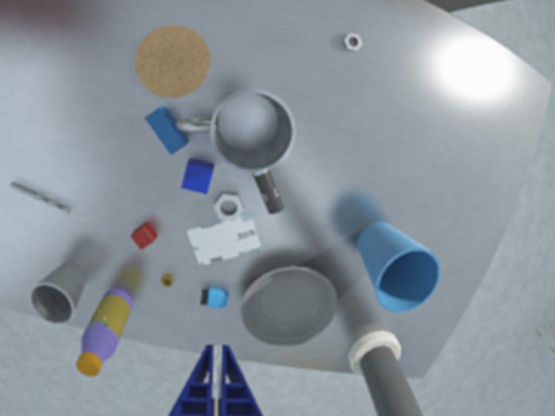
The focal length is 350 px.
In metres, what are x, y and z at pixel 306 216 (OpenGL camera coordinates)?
(0.038, -0.011, -0.451)

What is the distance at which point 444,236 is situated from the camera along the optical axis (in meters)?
0.49

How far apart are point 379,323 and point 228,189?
323mm

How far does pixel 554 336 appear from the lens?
1.60 m

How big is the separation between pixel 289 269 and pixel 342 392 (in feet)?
4.98

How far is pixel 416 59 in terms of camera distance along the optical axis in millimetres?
399

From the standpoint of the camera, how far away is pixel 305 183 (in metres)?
0.44

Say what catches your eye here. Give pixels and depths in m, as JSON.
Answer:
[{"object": "mug", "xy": [248, 130], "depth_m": 0.402}, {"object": "battery", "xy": [269, 192], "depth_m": 0.412}, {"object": "card", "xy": [225, 239], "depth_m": 0.447}, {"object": "cup", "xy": [404, 273], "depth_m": 0.439}, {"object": "block", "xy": [166, 129], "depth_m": 0.360}, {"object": "cube", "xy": [198, 176], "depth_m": 0.385}]

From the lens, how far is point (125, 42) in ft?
1.15

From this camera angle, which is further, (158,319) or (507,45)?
(507,45)

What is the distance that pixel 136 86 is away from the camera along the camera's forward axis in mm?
370

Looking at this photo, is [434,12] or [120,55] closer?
[120,55]

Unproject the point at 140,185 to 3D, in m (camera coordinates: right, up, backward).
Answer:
(-0.168, 0.031, -0.409)

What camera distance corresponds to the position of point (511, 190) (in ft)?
1.57

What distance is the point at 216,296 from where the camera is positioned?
18.09 inches

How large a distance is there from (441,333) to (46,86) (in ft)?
2.36

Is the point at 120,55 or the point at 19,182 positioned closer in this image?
the point at 120,55

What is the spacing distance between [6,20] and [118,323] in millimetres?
436
